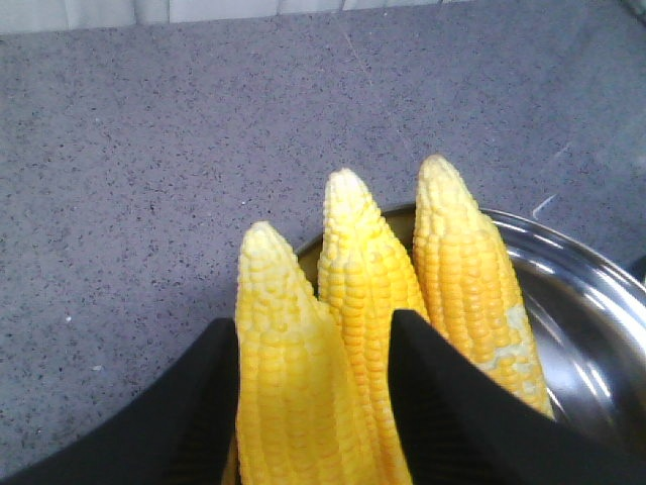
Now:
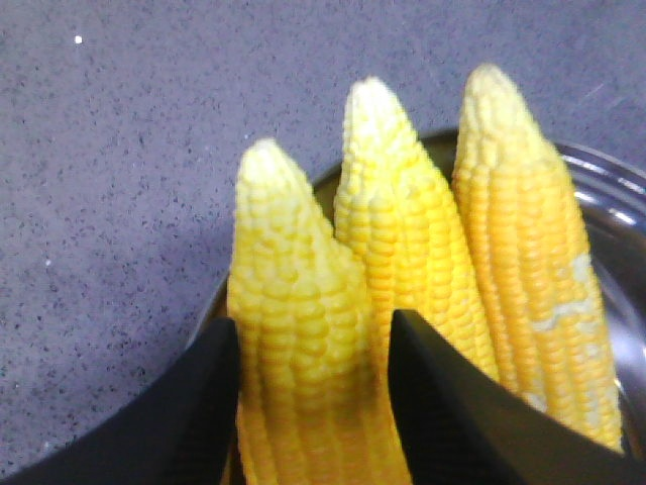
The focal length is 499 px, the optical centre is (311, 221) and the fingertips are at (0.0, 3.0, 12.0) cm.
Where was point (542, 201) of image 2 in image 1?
[480, 263]
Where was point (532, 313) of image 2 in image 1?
[477, 356]
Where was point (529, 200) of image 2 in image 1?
[470, 263]
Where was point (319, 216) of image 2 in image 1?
[302, 280]
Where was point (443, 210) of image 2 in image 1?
[401, 272]
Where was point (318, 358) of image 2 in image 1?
[303, 391]
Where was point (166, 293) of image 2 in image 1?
[172, 345]
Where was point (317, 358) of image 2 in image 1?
[302, 391]
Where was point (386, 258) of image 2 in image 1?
[357, 310]
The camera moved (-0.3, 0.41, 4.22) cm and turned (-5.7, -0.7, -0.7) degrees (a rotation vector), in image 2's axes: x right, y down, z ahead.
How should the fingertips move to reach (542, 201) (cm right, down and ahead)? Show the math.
In image 1: (480, 263)
Lens distortion: small
With the camera's turn undone = (480, 263) rotated by (5.7, 0.7, 0.7) degrees = (486, 215)
Disparity in x = 486 − 542 = -56 px
Pixels from centre = 486 − 311 = 175 px
Depth = (focal length × move right − pixels from centre × move ahead) ÷ disparity = (499 × (-0.3) − 175 × 4.22) ÷ (-56) = (-149.7 − 738.5) ÷ (-56) = -888.2 ÷ (-56) = 15.9 cm
Right of the camera = (x − centre x) × depth ÷ focal length = (542 − 311) × 15.9 ÷ 499 = 7.4 cm
Down from the camera = (y − centre y) × depth ÷ focal length = (201 − 221) × 15.9 ÷ 499 = -0.6 cm
From the fingertips = (right, down, depth) − fingertips = (7.4, -0.6, 15.9) − (0.0, 3.0, 12.0) = (7.4, -3.6, 3.9) cm
Would the fingertips close on that exact spot? no
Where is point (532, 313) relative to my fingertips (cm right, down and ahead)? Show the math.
In image 1: (477, 356)
Lens distortion: small
With the camera's turn undone = (477, 356) rotated by (5.7, 0.7, 0.7) degrees = (479, 306)
Disparity in x = 479 − 532 = -53 px
Pixels from centre = 479 − 311 = 168 px
Depth = (focal length × move right − pixels from centre × move ahead) ÷ disparity = (499 × (-0.3) − 168 × 4.22) ÷ (-53) = (-149.7 − 708.96) ÷ (-53) = -858.66 ÷ (-53) = 16.2 cm
Right of the camera = (x − centre x) × depth ÷ focal length = (532 − 311) × 16.2 ÷ 499 = 7.2 cm
Down from the camera = (y − centre y) × depth ÷ focal length = (313 − 221) × 16.2 ÷ 499 = 3.0 cm
From the fingertips = (right, down, depth) − fingertips = (7.2, 3.0, 16.2) − (0.0, 3.0, 12.0) = (7.2, 0.0, 4.2) cm
Would the fingertips close on that exact spot? no
